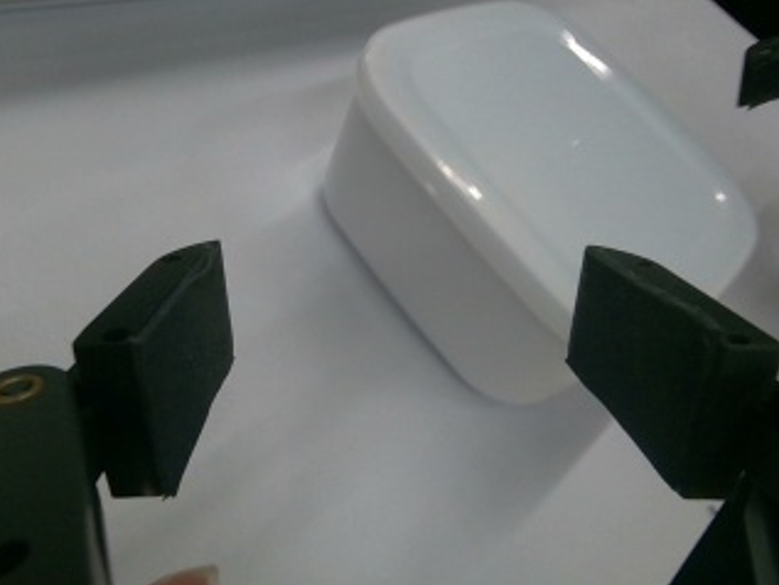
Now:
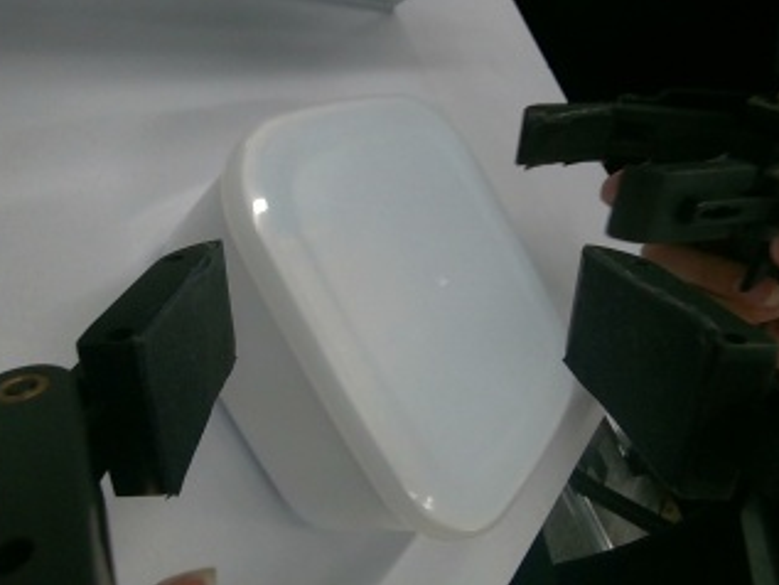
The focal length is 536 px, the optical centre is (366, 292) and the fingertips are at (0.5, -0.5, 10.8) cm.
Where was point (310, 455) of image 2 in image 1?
[476, 319]
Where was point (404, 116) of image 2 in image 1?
[514, 17]
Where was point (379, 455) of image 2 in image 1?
[536, 280]
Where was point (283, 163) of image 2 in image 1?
[403, 58]
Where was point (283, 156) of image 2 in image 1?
[402, 54]
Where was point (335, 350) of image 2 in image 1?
[475, 192]
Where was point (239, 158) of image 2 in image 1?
[364, 62]
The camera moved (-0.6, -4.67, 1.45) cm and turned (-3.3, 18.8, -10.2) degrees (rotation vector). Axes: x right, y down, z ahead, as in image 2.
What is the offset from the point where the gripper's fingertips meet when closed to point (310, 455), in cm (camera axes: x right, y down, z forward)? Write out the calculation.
Match in image 1: (476, 319)
Lens distortion: small
Without the rotation = (476, 319) rotated by (3.3, -18.8, 10.2) degrees = (295, 291)
Parallax in y = 291 - 455 = -164 px
Pixels from centre = 291 - 292 = -1 px
Depth = (focal length · move down - pixels from centre · move ahead) / parallax = (536 · (-4.67) - (-1) · 1.45) / (-164) = (-2503.12 - (-1.45)) / (-164) = -2501.67 / (-164) = 15.3 cm
Right of the camera = (x - centre x) · depth / focal length = (310 - 366) · 15.3 / 536 = -1.6 cm
Down from the camera = (y - centre y) · depth / focal length = (455 - 292) · 15.3 / 536 = 4.7 cm
Offset = (right, down, depth) - fingertips = (-1.6, 4.7, 15.3) - (0.5, -0.5, 10.8) = (-2.1, 5.2, 4.5) cm
If I closed now, would that point be between the fingertips? no
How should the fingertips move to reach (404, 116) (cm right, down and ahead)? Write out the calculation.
Match in image 1: (514, 17)
Lens distortion: small
Without the rotation = (514, 17) rotated by (3.3, -18.8, 10.2) degrees = (385, 6)
Parallax in y = 6 - 116 = -110 px
Pixels from centre = 6 - 292 = -286 px
Depth = (focal length · move down - pixels from centre · move ahead) / parallax = (536 · (-4.67) - (-286) · 1.45) / (-110) = (-2503.12 - (-414.7)) / (-110) = -2088.42 / (-110) = 19.0 cm
Right of the camera = (x - centre x) · depth / focal length = (404 - 366) · 19.0 / 536 = 1.3 cm
Down from the camera = (y - centre y) · depth / focal length = (116 - 292) · 19.0 / 536 = -6.2 cm
Offset = (right, down, depth) - fingertips = (1.3, -6.2, 19.0) - (0.5, -0.5, 10.8) = (0.8, -5.7, 8.2) cm
If I closed now, would that point be between the fingertips? no
